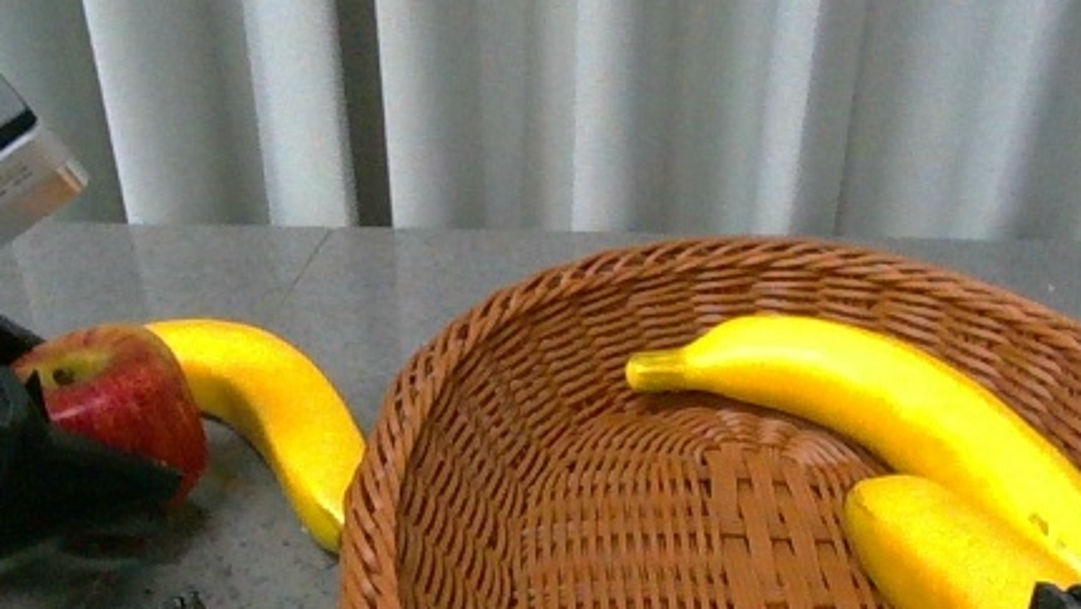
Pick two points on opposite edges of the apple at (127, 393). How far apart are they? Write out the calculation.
Physical size ≈ 6.6 cm
Edges: (46, 342), (207, 445)
Size in the image = √((207 - 46)² + (445 - 342)²) = 191 px
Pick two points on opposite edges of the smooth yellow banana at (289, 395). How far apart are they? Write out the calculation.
Physical size ≈ 3.7 cm
Edges: (244, 436), (317, 371)
Size in the image = √((317 - 244)² + (436 - 371)²) = 98 px
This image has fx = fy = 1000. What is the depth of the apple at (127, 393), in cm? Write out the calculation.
Distance from the camera = focal length · physical size / size in the image = 1000 · 6.6 / 191 = 34.6 cm
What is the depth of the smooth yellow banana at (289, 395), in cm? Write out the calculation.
Distance from the camera = focal length · physical size / size in the image = 1000 · 3.7 / 98 = 37.8 cm
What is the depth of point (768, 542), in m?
0.334
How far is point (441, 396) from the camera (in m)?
0.323
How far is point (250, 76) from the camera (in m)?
0.631
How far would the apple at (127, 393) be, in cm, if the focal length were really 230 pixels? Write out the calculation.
Distance from the camera = focal length · physical size / size in the image = 230 · 6.6 / 191 = 7.9 cm
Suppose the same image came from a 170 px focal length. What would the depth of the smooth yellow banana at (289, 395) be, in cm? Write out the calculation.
Distance from the camera = focal length · physical size / size in the image = 170 · 3.7 / 98 = 6.4 cm
